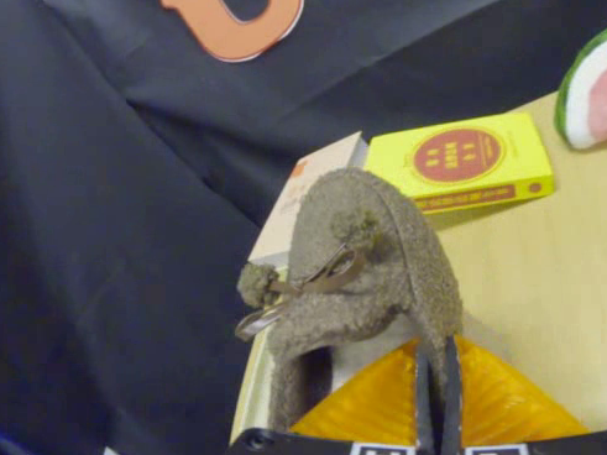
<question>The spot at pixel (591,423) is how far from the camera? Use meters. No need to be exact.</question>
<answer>Roughly 0.24 m</answer>
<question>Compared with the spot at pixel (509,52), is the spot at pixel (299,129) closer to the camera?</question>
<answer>No</answer>
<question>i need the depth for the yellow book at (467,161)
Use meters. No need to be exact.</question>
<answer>Roughly 0.51 m</answer>
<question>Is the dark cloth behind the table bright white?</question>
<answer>No, it's dark navy or black.</answer>
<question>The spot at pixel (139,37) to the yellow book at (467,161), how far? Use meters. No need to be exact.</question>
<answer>Roughly 0.91 m</answer>
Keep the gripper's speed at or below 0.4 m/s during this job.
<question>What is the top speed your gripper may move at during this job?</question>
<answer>The gripper may move at up to 0.4 m/s.</answer>
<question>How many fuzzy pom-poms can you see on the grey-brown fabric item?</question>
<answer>There are two pom-poms on it.</answer>
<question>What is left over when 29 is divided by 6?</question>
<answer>5</answer>
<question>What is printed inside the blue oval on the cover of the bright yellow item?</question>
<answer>The oval is red, not blue.</answer>
